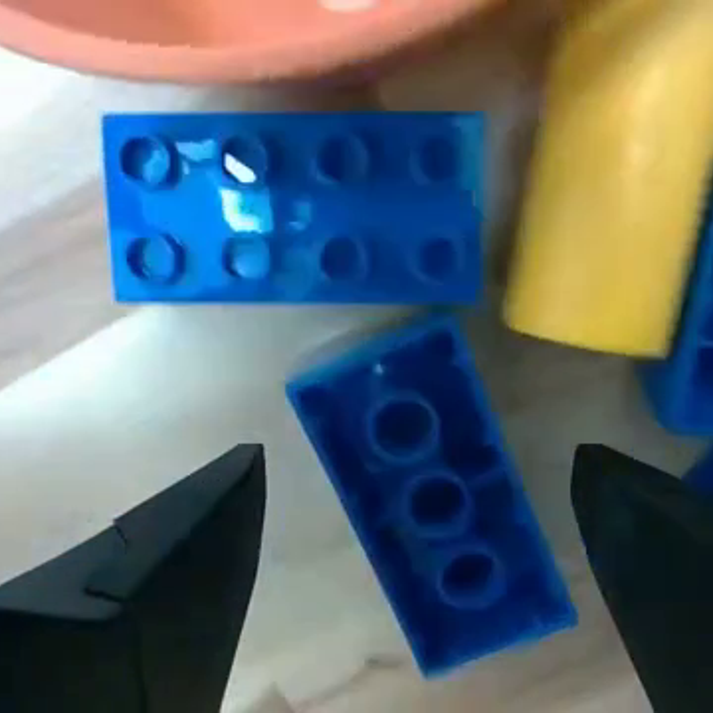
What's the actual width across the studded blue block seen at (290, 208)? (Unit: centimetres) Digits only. 3.0
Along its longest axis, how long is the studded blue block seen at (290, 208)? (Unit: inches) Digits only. 2.4
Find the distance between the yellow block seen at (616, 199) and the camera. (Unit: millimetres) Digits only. 97
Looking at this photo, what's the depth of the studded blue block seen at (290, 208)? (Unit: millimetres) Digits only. 104
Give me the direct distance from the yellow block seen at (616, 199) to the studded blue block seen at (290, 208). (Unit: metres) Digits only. 0.051
